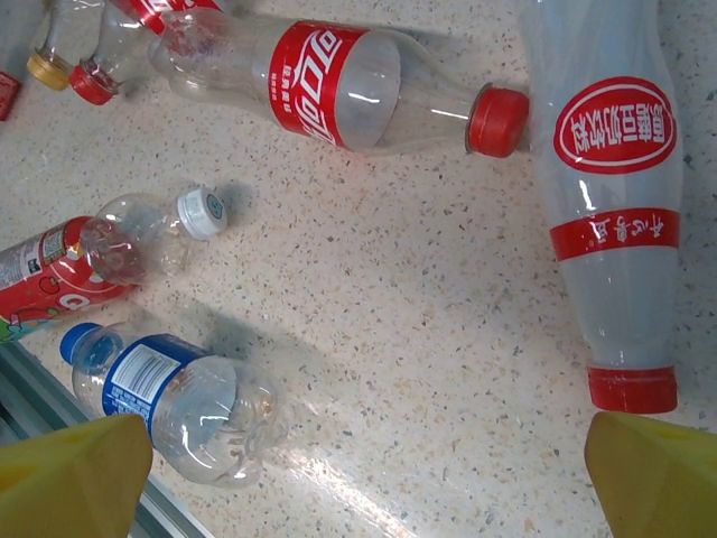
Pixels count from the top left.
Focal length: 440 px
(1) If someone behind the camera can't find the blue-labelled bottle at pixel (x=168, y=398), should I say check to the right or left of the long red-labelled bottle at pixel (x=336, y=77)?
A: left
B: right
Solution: A
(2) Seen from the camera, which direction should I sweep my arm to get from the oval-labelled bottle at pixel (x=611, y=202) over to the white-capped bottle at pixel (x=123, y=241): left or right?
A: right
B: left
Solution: B
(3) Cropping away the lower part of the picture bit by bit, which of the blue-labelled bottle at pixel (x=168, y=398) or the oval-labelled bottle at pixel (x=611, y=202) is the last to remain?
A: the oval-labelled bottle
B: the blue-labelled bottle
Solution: A
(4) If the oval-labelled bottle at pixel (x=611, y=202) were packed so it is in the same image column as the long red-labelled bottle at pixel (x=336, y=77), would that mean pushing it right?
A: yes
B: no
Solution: B
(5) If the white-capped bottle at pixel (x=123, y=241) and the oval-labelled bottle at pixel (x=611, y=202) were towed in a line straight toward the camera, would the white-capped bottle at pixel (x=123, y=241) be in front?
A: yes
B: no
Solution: B
